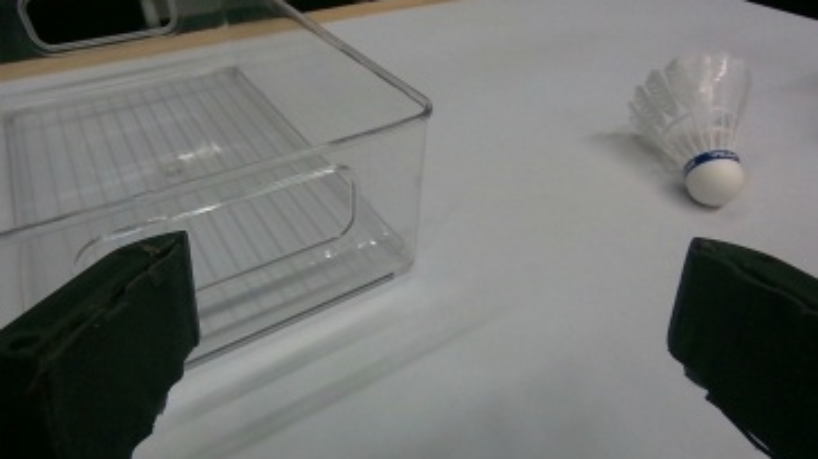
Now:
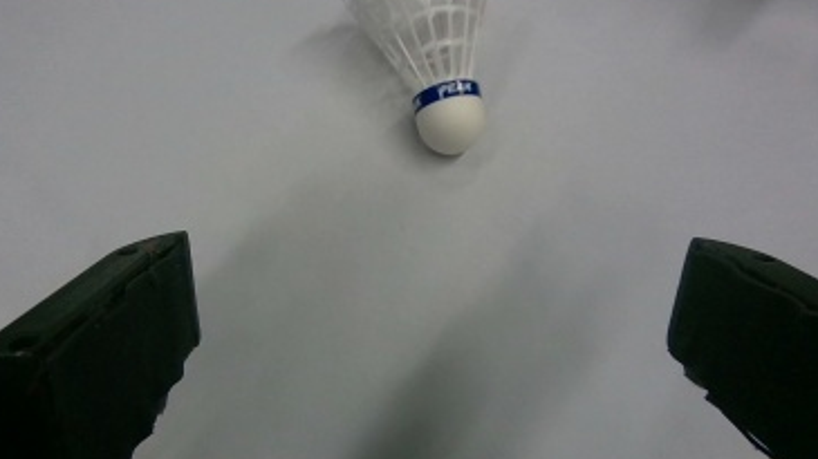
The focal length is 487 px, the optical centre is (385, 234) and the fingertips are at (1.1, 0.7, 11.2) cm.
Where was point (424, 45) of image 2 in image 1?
[701, 129]
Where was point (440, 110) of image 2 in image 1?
[712, 166]
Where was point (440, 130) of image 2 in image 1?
[707, 183]
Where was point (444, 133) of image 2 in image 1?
[711, 186]
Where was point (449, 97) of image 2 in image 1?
[720, 159]
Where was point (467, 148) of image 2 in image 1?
[727, 202]
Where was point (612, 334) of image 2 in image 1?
out of view
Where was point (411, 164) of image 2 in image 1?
[677, 208]
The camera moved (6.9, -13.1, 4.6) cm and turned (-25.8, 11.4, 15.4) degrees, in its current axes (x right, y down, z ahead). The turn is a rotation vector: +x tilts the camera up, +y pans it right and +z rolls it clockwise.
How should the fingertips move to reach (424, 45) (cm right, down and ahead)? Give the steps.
In image 1: (701, 129)
Lens distortion: small
Without the rotation = (701, 129) rotated by (25.8, -11.4, -15.4) degrees = (565, -204)
Shift in y = -204 − 45 = -249 px
Pixels from centre = -204 − 234 = -438 px
Depth = (focal length × move down − pixels from centre × move ahead) ÷ shift = (487 × (-13.1) − (-438) × 4.6) ÷ (-249) = (-6379.7 − (-2014.8)) ÷ (-249) = -4364.9 ÷ (-249) = 17.5 cm
Right of the camera = (x − centre x) × depth ÷ focal length = (424 − 385) × 17.5 ÷ 487 = 1.4 cm
Down from the camera = (y − centre y) × depth ÷ focal length = (45 − 234) × 17.5 ÷ 487 = -6.8 cm
From the fingertips = (right, down, depth) − fingertips = (1.4, -6.8, 17.5) − (1.1, 0.7, 11.2) = (0.3, -7.5, 6.3) cm
Would closing now pinch that exact spot? no
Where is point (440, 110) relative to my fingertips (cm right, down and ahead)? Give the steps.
In image 1: (712, 166)
Lens distortion: small
Without the rotation = (712, 166) rotated by (25.8, -11.4, -15.4) degrees = (577, -154)
Shift in y = -154 − 110 = -264 px
Pixels from centre = -154 − 234 = -388 px
Depth = (focal length × move down − pixels from centre × move ahead) ÷ shift = (487 × (-13.1) − (-388) × 4.6) ÷ (-264) = (-6379.7 − (-1784.8)) ÷ (-264) = -4594.9 ÷ (-264) = 17.4 cm
Right of the camera = (x − centre x) × depth ÷ focal length = (440 − 385) × 17.4 ÷ 487 = 2.0 cm
Down from the camera = (y − centre y) × depth ÷ focal length = (110 − 234) × 17.4 ÷ 487 = -4.4 cm
From the fingertips = (right, down, depth) − fingertips = (2.0, -4.4, 17.4) − (1.1, 0.7, 11.2) = (0.9, -5.1, 6.2) cm
Would closing now pinch that exact spot? no
